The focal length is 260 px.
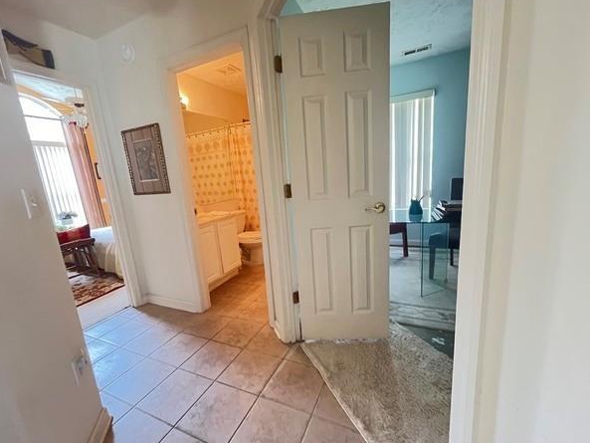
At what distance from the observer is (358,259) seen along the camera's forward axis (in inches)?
68.2

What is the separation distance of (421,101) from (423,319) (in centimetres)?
295

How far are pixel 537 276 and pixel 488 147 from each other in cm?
29

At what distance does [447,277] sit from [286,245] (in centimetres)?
200

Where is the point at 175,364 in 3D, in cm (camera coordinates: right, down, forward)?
(-82, 98, 173)

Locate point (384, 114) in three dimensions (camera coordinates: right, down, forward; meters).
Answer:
(0.52, -0.62, 1.54)

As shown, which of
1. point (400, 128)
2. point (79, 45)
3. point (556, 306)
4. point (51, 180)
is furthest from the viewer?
point (51, 180)

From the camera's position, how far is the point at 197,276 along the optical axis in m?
2.32

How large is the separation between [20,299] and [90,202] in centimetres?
525

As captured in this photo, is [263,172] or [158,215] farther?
[158,215]

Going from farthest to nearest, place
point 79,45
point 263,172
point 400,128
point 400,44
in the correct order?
point 400,128 → point 400,44 → point 79,45 → point 263,172

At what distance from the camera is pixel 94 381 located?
1.30 m

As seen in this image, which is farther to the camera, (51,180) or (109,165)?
(51,180)

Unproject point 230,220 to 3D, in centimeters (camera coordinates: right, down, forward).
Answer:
(-76, -1, 302)

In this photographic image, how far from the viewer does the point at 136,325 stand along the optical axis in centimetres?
225

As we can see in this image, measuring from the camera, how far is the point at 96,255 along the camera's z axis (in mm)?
3633

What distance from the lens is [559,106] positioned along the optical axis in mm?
498

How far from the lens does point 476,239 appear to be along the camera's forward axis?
0.65 m

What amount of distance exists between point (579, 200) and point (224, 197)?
3.47m

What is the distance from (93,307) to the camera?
2.66 m

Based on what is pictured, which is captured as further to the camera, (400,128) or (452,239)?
(400,128)

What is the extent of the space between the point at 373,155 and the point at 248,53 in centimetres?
102

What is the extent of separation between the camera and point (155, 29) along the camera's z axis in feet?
6.45
